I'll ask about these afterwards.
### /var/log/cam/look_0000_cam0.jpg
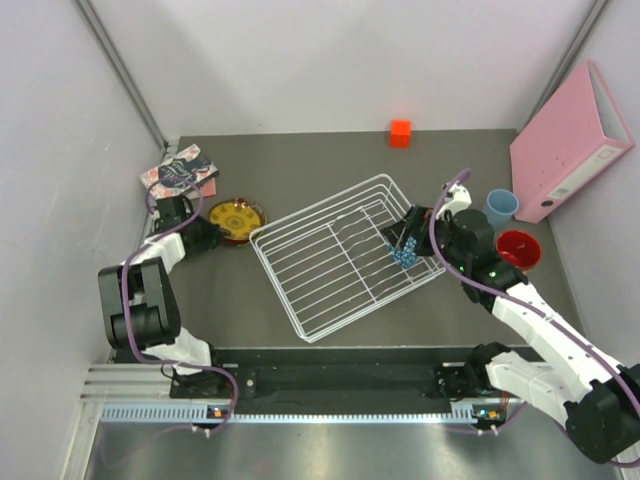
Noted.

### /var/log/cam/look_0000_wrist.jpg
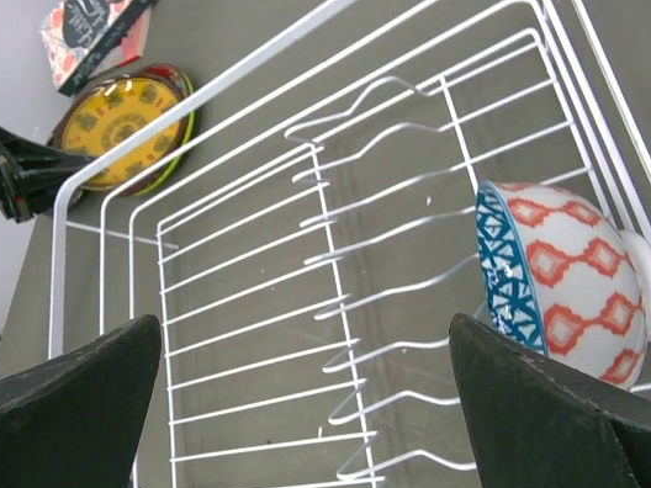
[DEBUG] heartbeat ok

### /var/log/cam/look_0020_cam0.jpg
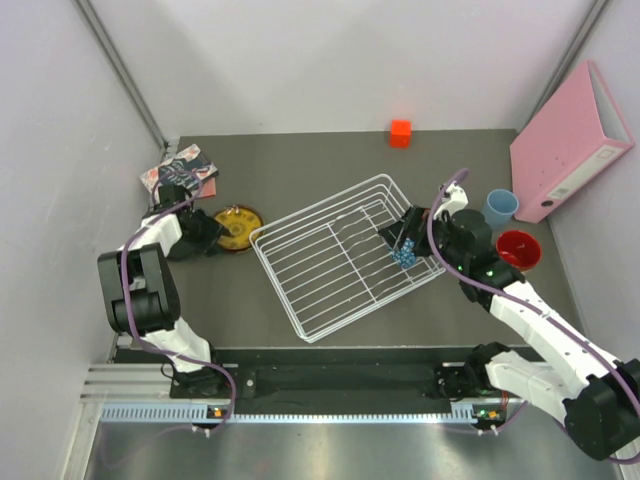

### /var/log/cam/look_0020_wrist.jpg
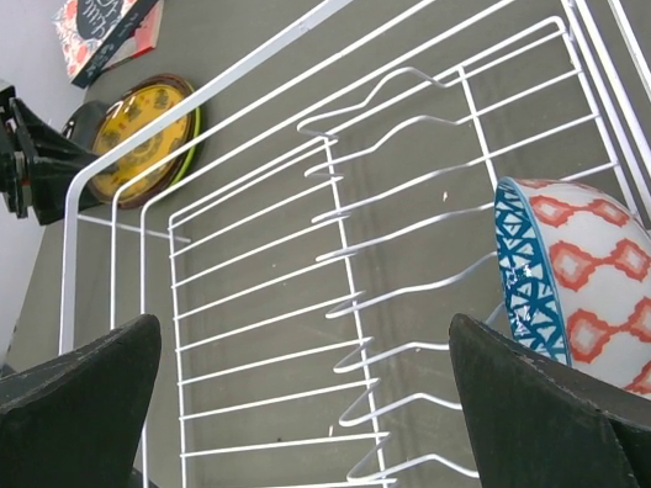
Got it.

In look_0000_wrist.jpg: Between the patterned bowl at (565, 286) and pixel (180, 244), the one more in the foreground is the patterned bowl at (565, 286).
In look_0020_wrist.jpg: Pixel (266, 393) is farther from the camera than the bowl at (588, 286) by 224 millimetres.
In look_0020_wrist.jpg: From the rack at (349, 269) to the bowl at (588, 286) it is 217 millimetres.
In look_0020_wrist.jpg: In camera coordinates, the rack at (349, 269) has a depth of 366 millimetres.
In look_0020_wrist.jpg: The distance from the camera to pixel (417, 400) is 314 millimetres.
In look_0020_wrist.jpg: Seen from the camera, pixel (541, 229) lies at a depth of 171 millimetres.
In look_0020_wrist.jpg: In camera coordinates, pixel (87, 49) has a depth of 660 millimetres.
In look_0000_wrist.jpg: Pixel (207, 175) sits 488 millimetres from the camera.
